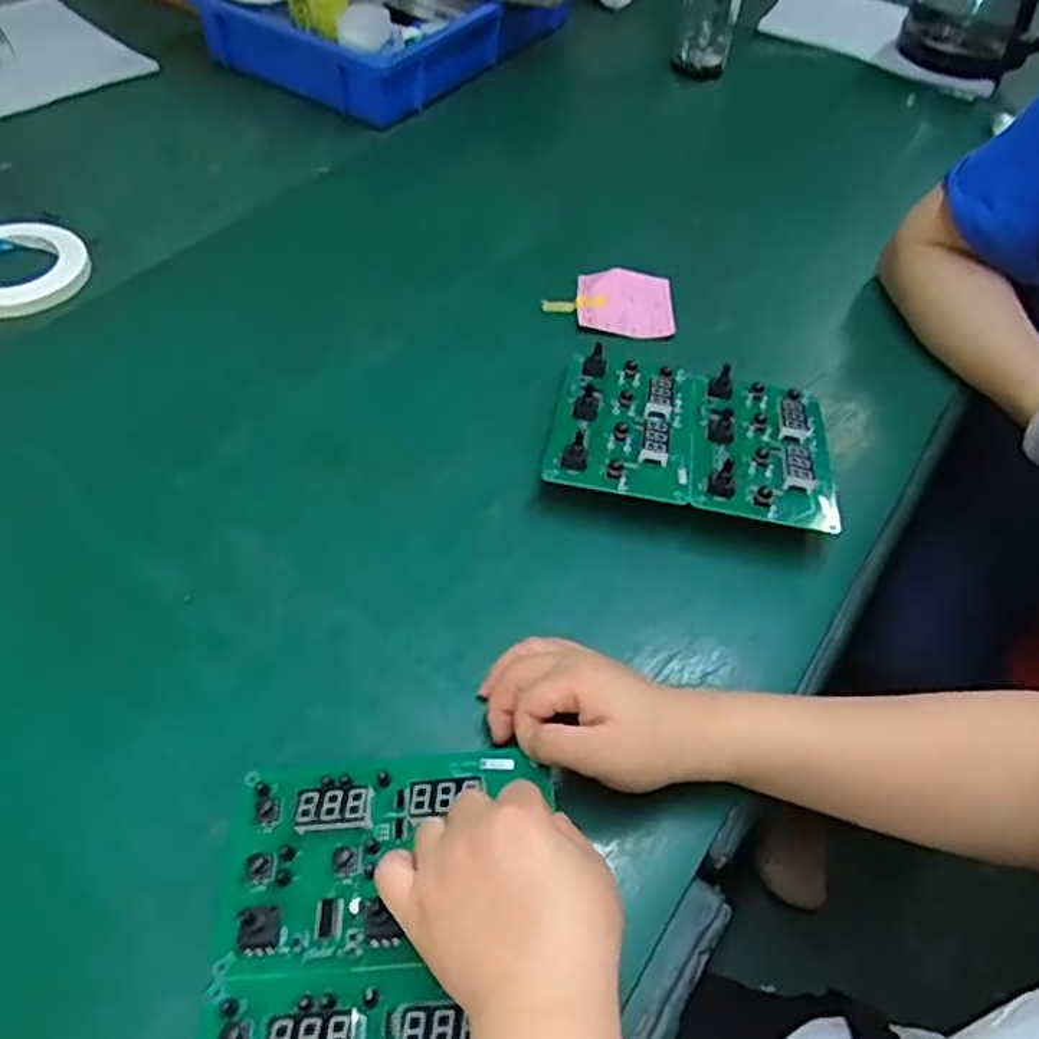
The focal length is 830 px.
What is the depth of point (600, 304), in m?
0.72
